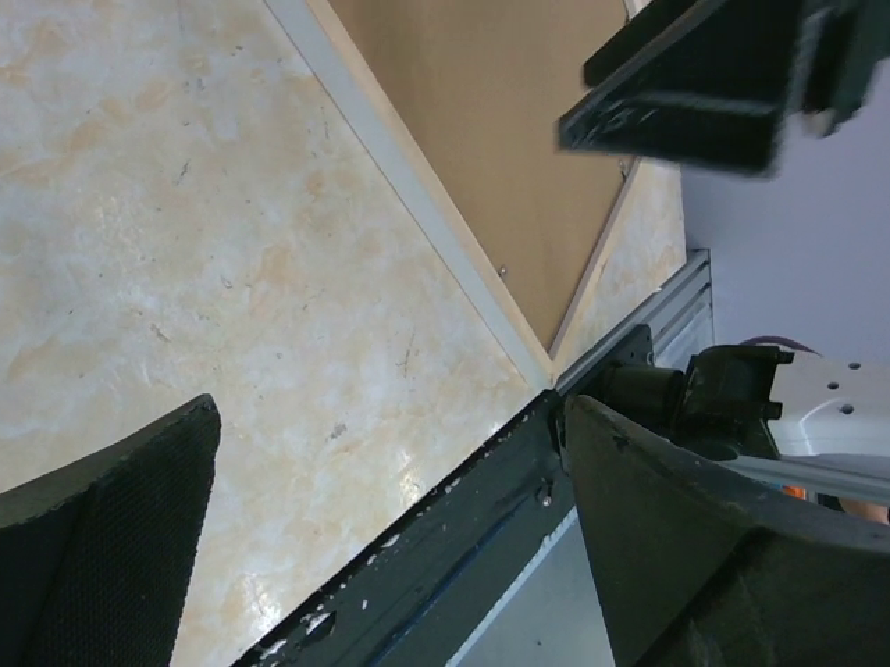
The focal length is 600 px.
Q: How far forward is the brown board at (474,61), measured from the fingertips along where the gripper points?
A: About 307 millimetres
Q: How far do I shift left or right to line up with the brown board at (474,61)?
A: 53 millimetres to the right
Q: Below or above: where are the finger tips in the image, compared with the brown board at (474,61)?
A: Below
